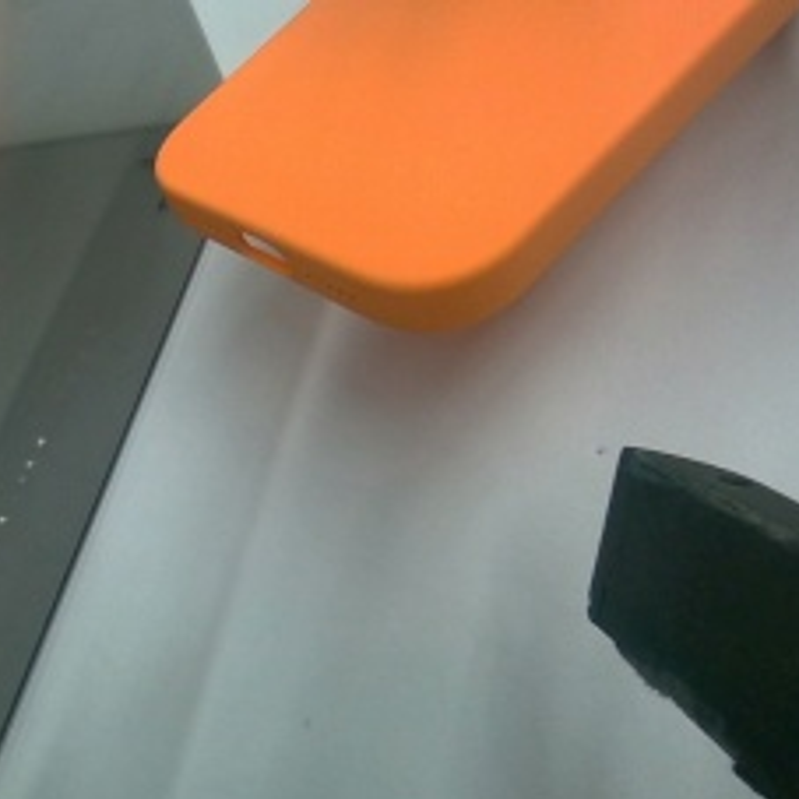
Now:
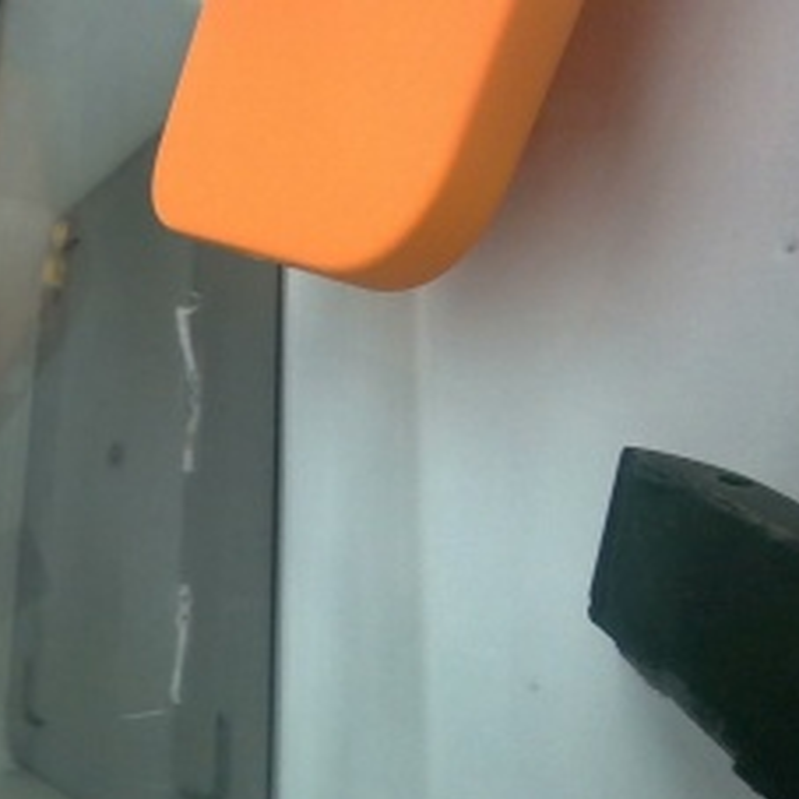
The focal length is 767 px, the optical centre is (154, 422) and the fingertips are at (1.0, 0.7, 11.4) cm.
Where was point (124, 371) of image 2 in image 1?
out of view
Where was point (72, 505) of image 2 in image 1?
out of view
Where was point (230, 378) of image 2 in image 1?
[86, 373]
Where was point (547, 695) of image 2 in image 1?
[317, 732]
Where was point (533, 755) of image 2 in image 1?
[289, 782]
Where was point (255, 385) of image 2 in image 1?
[112, 388]
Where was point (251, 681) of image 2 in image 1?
[4, 660]
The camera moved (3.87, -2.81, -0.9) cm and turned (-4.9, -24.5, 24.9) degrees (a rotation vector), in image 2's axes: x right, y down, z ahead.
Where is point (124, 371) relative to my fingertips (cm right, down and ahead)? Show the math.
Same point in image 1: out of view, so can't triangulate
Depth ≈ 26.2 cm
Right of the camera = (x - centre x) · depth / focal length = (124 - 154) · 26.2 / 767 = -1.0 cm
Down from the camera = (y - centre y) · depth / focal length = (371 - 422) · 26.2 / 767 = -1.7 cm
Offset = (right, down, depth) - fingertips = (-1.0, -1.7, 26.2) - (1.0, 0.7, 11.4) = (-2.0, -2.4, 14.8) cm
Would closing now pinch that exact spot? no
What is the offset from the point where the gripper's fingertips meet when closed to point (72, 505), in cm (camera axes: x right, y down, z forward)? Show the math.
Same point in image 1: out of view, so can't triangulate
Depth ≈ 28.1 cm
Right of the camera = (x - centre x) · depth / focal length = (72 - 154) · 28.1 / 767 = -3.0 cm
Down from the camera = (y - centre y) · depth / focal length = (505 - 422) · 28.1 / 767 = 3.0 cm
Offset = (right, down, depth) - fingertips = (-3.0, 3.0, 28.1) - (1.0, 0.7, 11.4) = (-4.0, 2.3, 16.7) cm
Would closing now pinch that exact spot? no
